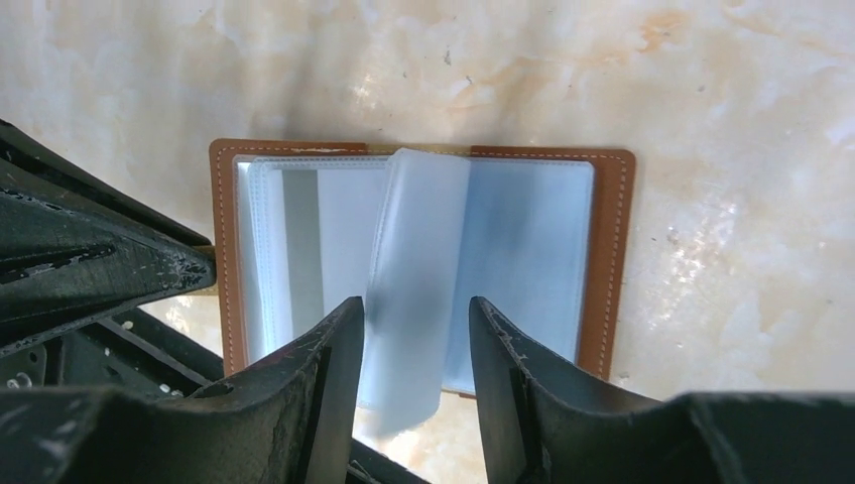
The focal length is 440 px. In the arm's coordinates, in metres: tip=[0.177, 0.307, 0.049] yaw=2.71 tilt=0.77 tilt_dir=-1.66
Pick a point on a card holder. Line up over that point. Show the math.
Card holder: at (604, 253)
Spot straight below the gripper: (423, 298)
Offset right in the picture ≈ 0.062 m
Offset up in the picture ≈ 0.016 m
Picture right, in the arm's axes = (cos(yaw), sin(yaw)) = (cos(2.71), sin(2.71)) = (-0.908, 0.418)
Picture up, in the arm's axes = (-sin(yaw), cos(yaw)) = (-0.418, -0.908)
Move = offset right · picture right + offset up · picture up = 0.062 · (-0.908, 0.418) + 0.016 · (-0.418, -0.908) = (-0.063, 0.011) m
New position = tip + move = (0.177, 0.307) + (-0.063, 0.011) = (0.114, 0.318) m
Length of the move = √((-0.063)² + 0.011²) = 0.064 m
Lined up to begin with (within 0.02 m)? 0.064 ≥ 0.02, so no
